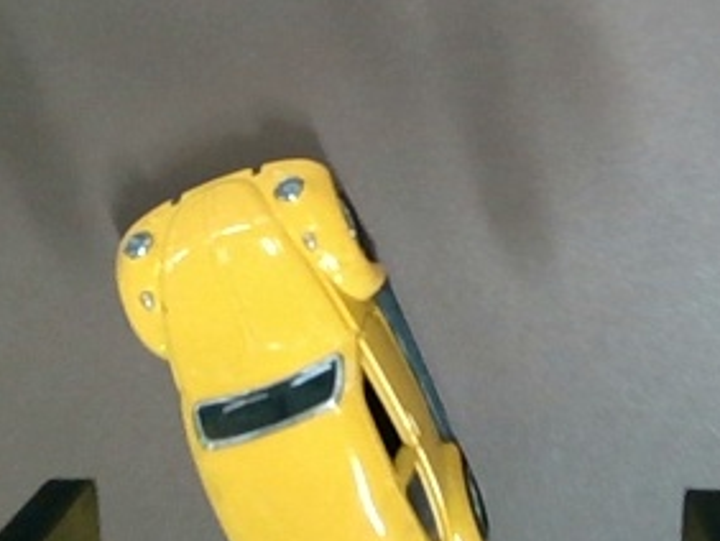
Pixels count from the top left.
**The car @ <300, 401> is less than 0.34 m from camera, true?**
yes

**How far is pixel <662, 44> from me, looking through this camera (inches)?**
approx. 7.5 in

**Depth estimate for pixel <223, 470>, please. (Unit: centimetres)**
approx. 18.5 cm

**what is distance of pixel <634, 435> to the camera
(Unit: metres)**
approx. 0.221 m

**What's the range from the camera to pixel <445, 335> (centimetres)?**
approx. 21.6 cm

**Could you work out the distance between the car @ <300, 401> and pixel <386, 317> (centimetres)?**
approx. 3.5 cm

